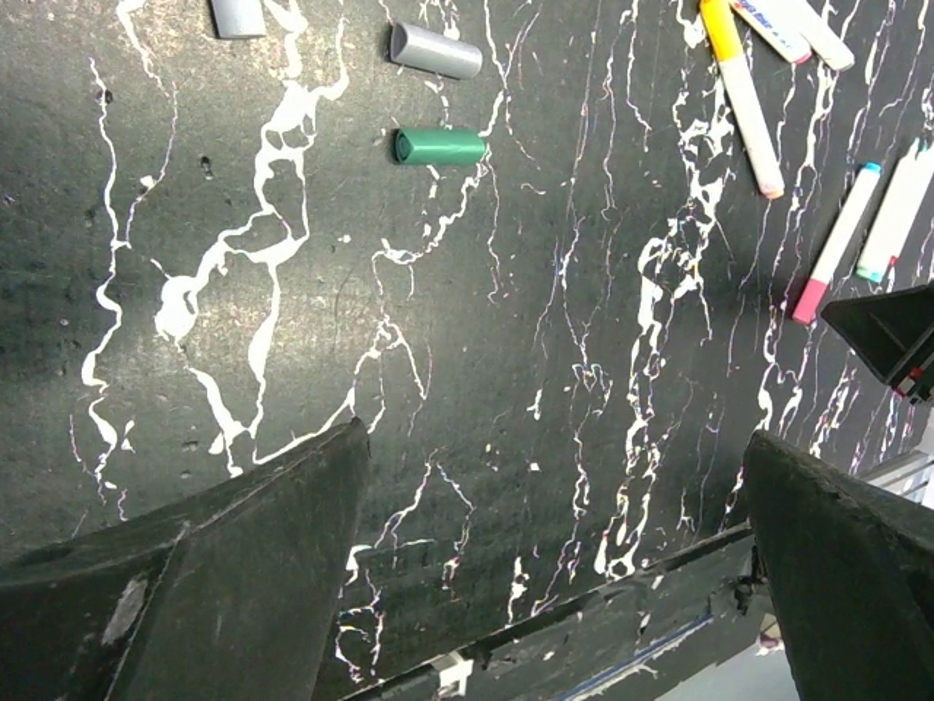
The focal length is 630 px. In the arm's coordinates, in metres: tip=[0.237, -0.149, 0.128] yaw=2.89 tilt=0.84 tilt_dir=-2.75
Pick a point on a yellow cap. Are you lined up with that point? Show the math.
Yellow cap: at (733, 51)
Going straight down, the gripper lands at: (344, 313)
Offset right in the image: about 0.207 m
Offset up in the image: about 0.090 m
Image right, in the arm's axes = (cos(yaw), sin(yaw)) = (cos(2.89), sin(2.89)) = (-0.969, 0.249)
Image up, in the arm's axes = (-sin(yaw), cos(yaw)) = (-0.249, -0.969)
Move = offset right * image right + offset up * image up = 0.207 * (-0.969, 0.249) + 0.090 * (-0.249, -0.969) = (-0.223, -0.036) m
Target = tip + move = (0.237, -0.149) + (-0.223, -0.036) = (0.014, -0.185) m
Distance to move = sqrt((-0.223)^2 + (-0.036)^2) = 0.226 m
Lined up (within 0.02 m)? 0.226 >= 0.02, so no
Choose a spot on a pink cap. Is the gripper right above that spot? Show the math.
Pink cap: at (815, 291)
Going straight down, the gripper lands at: (344, 313)
Offset right in the image: about 0.335 m
Offset up in the image: about -0.061 m (as if seen from straight overhead; perspective puts the point's pixel above the landing spot)
Image right, in the arm's axes = (cos(yaw), sin(yaw)) = (cos(2.89), sin(2.89)) = (-0.969, 0.249)
Image up, in the arm's axes = (-sin(yaw), cos(yaw)) = (-0.249, -0.969)
Move = offset right * image right + offset up * image up = 0.335 * (-0.969, 0.249) + (-0.061) * (-0.249, -0.969) = (-0.309, 0.143) m
Target = tip + move = (0.237, -0.149) + (-0.309, 0.143) = (-0.072, -0.006) m
Distance to move = sqrt((-0.309)^2 + 0.143^2) = 0.340 m
Lined up (within 0.02 m)? 0.340 >= 0.02, so no
